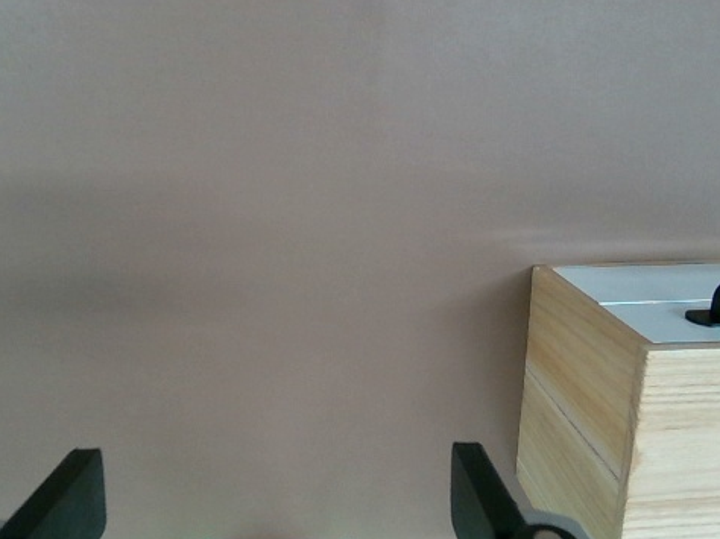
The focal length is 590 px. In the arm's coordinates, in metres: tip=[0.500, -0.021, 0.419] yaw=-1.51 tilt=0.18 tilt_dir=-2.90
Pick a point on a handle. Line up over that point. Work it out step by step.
Handle: pixel (719, 315)
Going straight down, the gripper lands at: (291, 182)
Gap right in the picture ≈ 0.328 m
Gap up in the picture ≈ -0.082 m
Picture right, in the arm's axes = (cos(yaw), sin(yaw)) = (cos(-1.51), sin(-1.51)) = (0.061, -0.998)
Picture up, in the arm's axes = (-sin(yaw), cos(yaw)) = (0.998, 0.061)
Move = gap right × picture right + gap up × picture up = 0.328 × (0.061, -0.998) + (-0.082) × (0.998, 0.061) = (-0.062, -0.332) m
Target = tip + move = (0.500, -0.021) + (-0.062, -0.332) = (0.438, -0.353) m
Distance to move = √((-0.062)² + (-0.332)²) = 0.338 m
Lined up before the move (within 0.02 m)? 0.338 ≥ 0.02, so no
